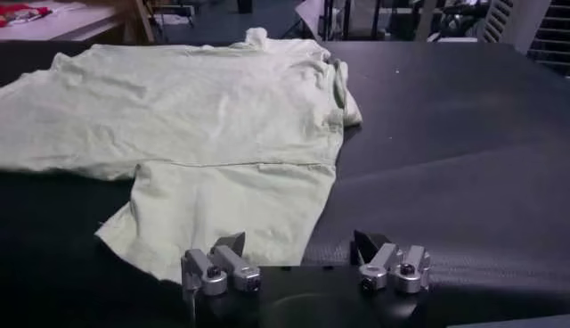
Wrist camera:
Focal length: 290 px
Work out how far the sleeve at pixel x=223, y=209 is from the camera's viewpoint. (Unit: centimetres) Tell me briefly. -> I'd say 26.3cm.
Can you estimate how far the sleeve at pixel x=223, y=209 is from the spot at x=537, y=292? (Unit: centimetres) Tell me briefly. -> About 24.5cm.
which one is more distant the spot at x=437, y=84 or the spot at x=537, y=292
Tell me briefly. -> The spot at x=437, y=84 lies farther out.
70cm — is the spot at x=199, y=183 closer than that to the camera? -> Yes
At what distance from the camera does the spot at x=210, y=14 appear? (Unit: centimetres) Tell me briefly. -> Its depth is about 469.6cm.
